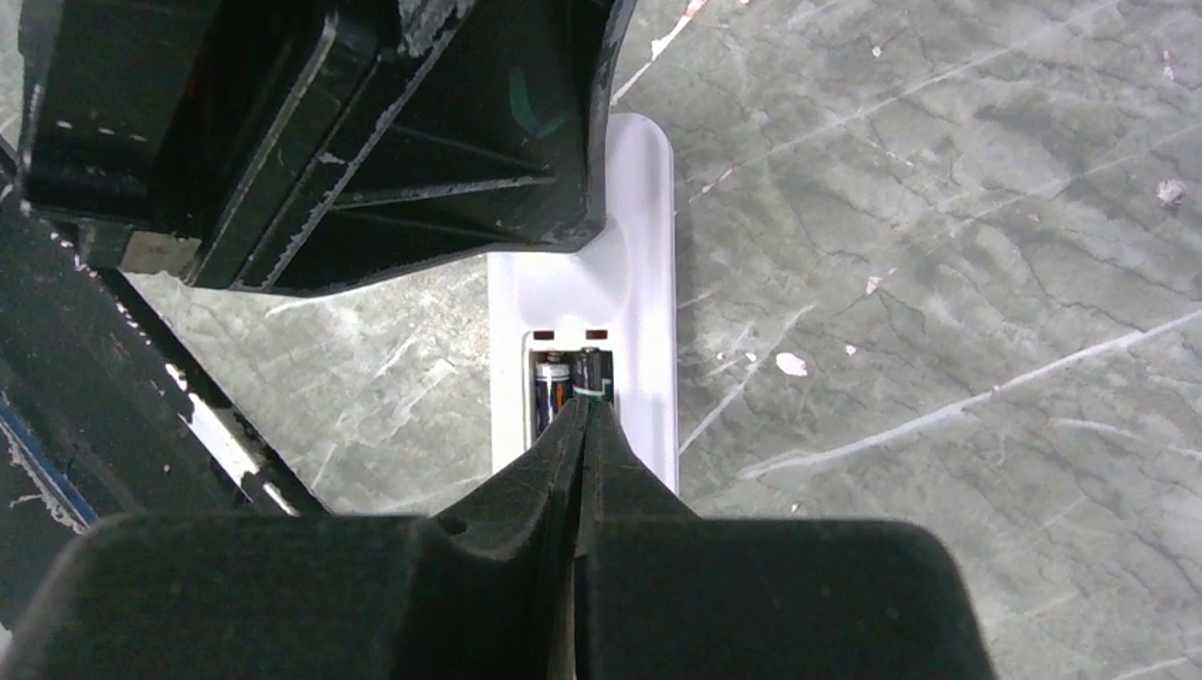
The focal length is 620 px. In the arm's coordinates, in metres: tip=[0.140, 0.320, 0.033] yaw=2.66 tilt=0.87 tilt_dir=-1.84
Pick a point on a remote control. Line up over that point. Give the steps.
Remote control: at (634, 255)
Going straight down, the gripper lands at: (612, 402)
Error right in the picture ≈ 0.010 m
Error up in the picture ≈ 0.038 m
Picture right, in the arm's axes = (cos(yaw), sin(yaw)) = (cos(2.66), sin(2.66)) = (-0.886, 0.463)
Picture up, in the arm's axes = (-sin(yaw), cos(yaw)) = (-0.463, -0.886)
Move = error right × picture right + error up × picture up = 0.010 × (-0.886, 0.463) + 0.038 × (-0.463, -0.886) = (-0.026, -0.029) m
Target = tip + move = (0.140, 0.320) + (-0.026, -0.029) = (0.114, 0.291) m
Distance to move = √((-0.026)² + (-0.029)²) = 0.039 m
Lined up to begin with (within 0.02 m)? 0.039 ≥ 0.02, so no
